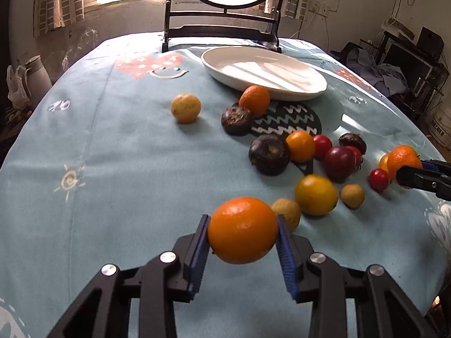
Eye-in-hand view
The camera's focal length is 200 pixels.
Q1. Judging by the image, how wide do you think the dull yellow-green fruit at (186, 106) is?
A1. 39 mm

